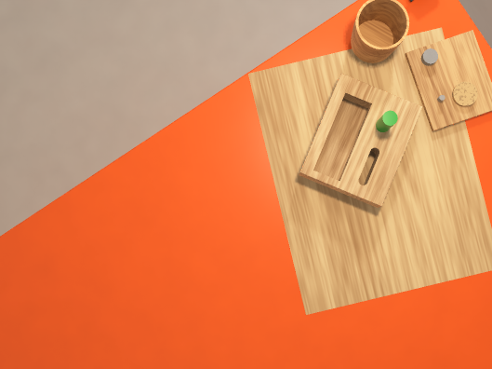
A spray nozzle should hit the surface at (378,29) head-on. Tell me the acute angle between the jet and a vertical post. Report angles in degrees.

Around 0 deg

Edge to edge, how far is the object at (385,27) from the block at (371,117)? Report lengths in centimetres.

Around 4 cm

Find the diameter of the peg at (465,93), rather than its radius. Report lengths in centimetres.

Around 3 cm

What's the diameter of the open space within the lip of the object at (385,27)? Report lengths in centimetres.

Around 6 cm

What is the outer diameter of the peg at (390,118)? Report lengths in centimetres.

Around 2 cm

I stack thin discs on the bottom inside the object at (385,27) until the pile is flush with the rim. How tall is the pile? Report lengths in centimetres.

Around 8 cm

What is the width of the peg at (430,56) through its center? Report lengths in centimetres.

Around 2 cm

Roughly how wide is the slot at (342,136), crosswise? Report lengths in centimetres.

Around 4 cm

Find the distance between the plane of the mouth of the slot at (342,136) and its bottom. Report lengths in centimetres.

Around 4 cm

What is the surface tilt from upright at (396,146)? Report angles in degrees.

Around 90 deg

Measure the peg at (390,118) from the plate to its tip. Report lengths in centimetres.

Around 6 cm

